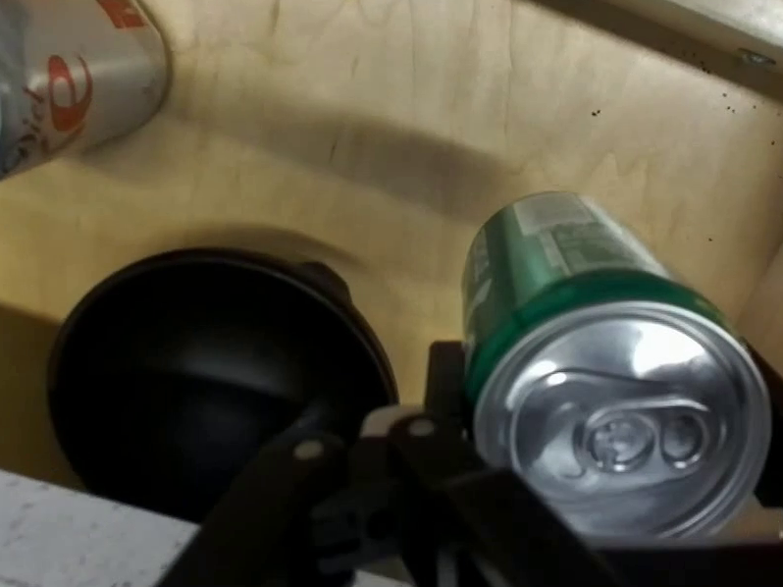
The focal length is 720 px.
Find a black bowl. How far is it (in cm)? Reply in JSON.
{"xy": [220, 352], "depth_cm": 25.0}
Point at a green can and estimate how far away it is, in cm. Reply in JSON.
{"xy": [617, 392], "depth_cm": 13.6}
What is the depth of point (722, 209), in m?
0.278
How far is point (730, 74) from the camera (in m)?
0.260
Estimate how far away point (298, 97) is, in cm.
26.6
